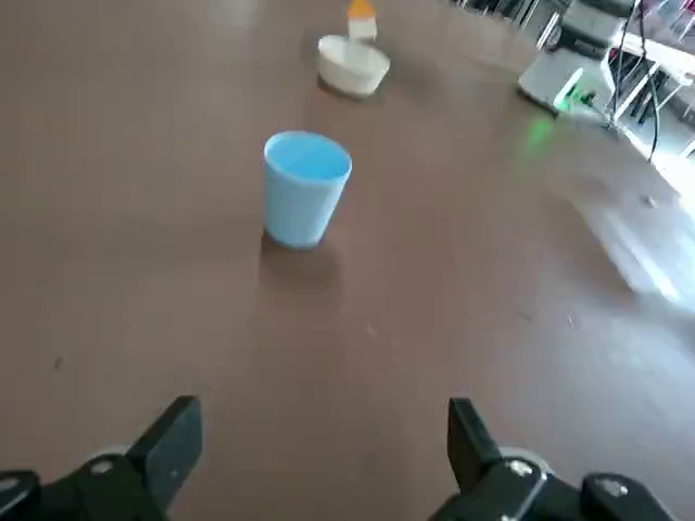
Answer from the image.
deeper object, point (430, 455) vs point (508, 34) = point (508, 34)
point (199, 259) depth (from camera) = 35.6 centimeters
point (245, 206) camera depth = 41.5 centimeters
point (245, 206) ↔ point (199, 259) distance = 8.3 centimeters
